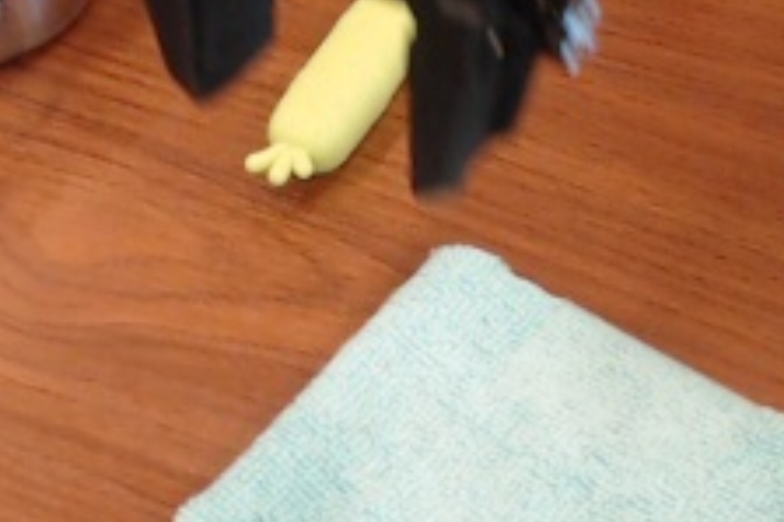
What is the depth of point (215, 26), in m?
0.41
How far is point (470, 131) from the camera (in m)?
0.38
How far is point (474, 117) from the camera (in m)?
0.38
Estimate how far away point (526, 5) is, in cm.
37.0
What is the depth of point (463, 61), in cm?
37.0
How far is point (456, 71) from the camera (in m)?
0.37
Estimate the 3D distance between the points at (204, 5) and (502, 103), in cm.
6.0
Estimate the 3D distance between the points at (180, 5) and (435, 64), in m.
0.06
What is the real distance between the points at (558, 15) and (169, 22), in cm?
8.4
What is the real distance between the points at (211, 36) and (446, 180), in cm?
5.8
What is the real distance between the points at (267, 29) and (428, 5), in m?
0.07
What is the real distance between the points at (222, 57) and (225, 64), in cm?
0.3
